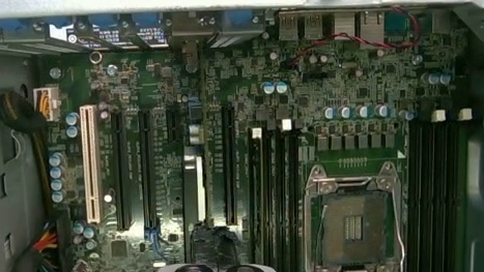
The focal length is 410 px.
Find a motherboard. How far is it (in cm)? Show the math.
Location: (303, 142)
Opposite edges: (50, 161), (461, 161)
Size in the image = 461 - 50 = 411 px
Real size ≈ 31.2 cm
Depth = focal length × real size / size in the image = 410 × 31.2 / 411 = 31.1 cm
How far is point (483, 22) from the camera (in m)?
0.238
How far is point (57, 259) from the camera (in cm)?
29.0
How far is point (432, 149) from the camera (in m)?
0.310
